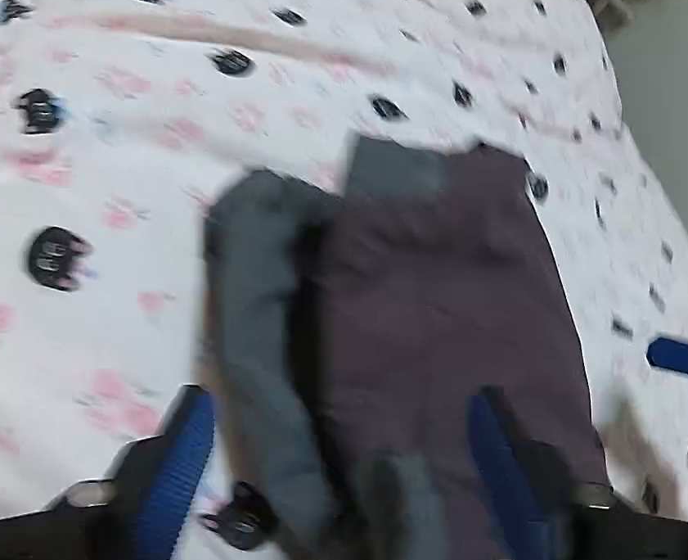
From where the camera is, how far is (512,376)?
20.5 cm

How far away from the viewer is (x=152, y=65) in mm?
279

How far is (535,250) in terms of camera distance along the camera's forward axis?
238 millimetres

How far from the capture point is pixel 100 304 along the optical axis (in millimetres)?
183

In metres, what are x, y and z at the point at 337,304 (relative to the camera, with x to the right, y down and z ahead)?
(-0.002, 0.009, 0.177)

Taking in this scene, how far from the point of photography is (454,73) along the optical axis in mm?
518

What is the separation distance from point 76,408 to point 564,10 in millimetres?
927

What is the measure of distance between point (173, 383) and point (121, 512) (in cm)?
11.5

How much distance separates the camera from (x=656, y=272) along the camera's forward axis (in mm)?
537

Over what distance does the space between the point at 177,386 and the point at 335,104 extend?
25.2 centimetres

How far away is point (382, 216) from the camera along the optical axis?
19.1 centimetres

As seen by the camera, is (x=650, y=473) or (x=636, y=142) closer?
(x=650, y=473)

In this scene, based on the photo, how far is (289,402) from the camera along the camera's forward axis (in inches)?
6.48

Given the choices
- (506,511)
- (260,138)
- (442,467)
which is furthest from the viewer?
(260,138)

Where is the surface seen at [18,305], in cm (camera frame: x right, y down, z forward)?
(-12.5, 1.1, 16.3)

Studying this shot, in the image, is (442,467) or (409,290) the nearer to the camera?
(442,467)

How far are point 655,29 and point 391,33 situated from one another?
1766 mm
